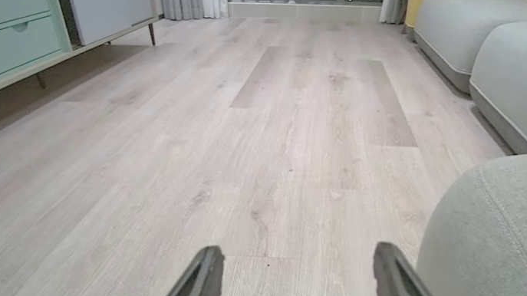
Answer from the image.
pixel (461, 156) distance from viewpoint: 1247 millimetres
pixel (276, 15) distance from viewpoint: 4100 millimetres
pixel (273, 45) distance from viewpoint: 2952 millimetres
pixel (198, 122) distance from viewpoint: 1569 millimetres
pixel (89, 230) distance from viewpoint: 951 millimetres
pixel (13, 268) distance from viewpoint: 841 millimetres
